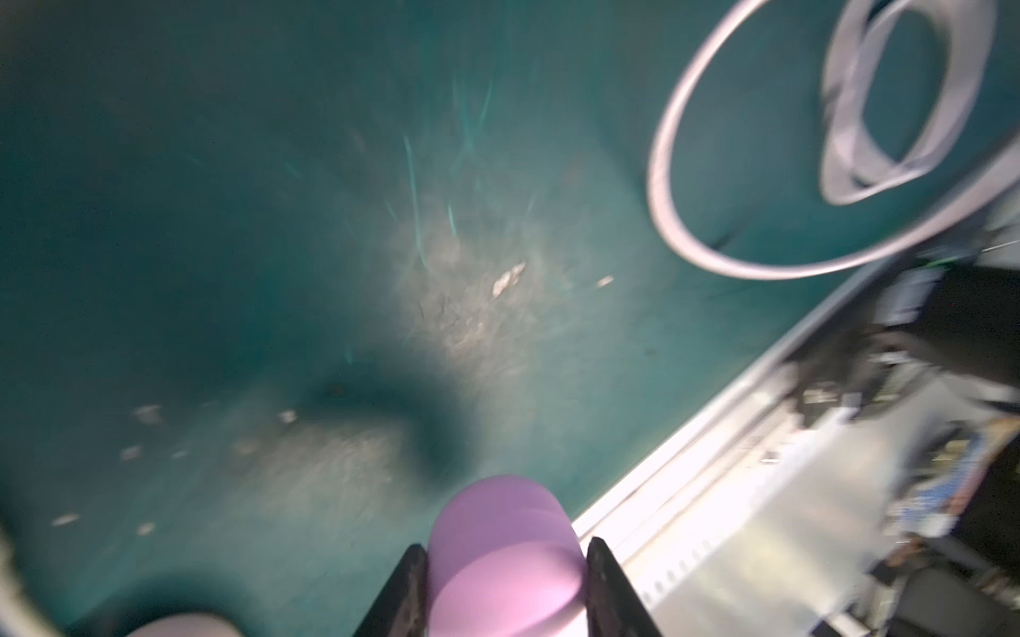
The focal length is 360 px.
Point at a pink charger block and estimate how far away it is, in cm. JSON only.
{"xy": [508, 567], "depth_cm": 7.9}
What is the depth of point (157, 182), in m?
0.079
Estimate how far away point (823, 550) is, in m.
0.374
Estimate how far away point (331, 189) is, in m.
0.093
